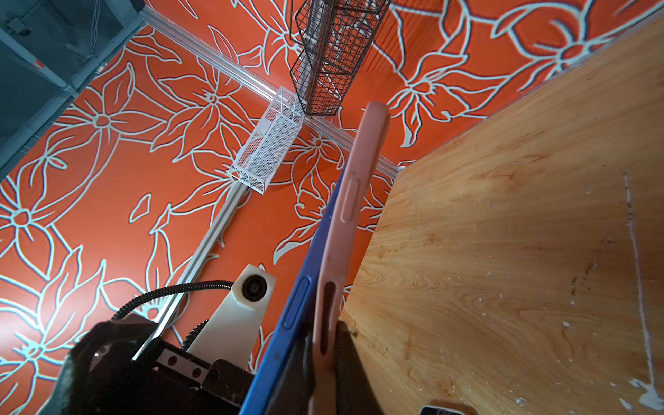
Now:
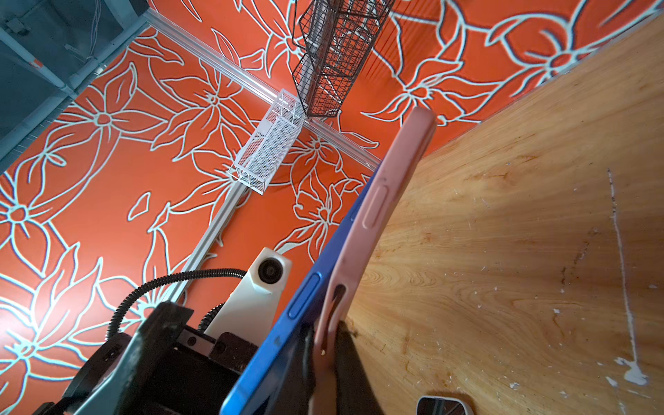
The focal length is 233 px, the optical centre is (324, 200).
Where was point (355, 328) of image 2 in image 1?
[357, 329]
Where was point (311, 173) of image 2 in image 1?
[312, 171]
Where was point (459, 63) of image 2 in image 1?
[463, 57]
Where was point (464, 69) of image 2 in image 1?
[469, 62]
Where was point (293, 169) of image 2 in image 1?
[294, 168]
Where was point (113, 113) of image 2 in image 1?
[112, 114]
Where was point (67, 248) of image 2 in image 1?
[71, 251]
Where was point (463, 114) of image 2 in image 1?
[467, 109]
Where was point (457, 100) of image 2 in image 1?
[462, 94]
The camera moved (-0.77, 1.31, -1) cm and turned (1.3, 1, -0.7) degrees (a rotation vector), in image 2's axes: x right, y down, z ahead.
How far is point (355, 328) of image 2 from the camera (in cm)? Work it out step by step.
Same point in image 1: (357, 329)
Lens distortion: small, but non-square pixels can throw off triangulation
Depth by eye ≈ 53.3 cm
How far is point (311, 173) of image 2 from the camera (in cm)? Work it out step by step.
Same point in image 1: (312, 171)
Lens distortion: small
Without the rotation = (312, 171) rotated by (-1.3, -1, 0.7) degrees = (308, 176)
Parallax in x = 308 - 311 = -3 px, too small to triangulate
Depth by eye ≈ 78.9 cm
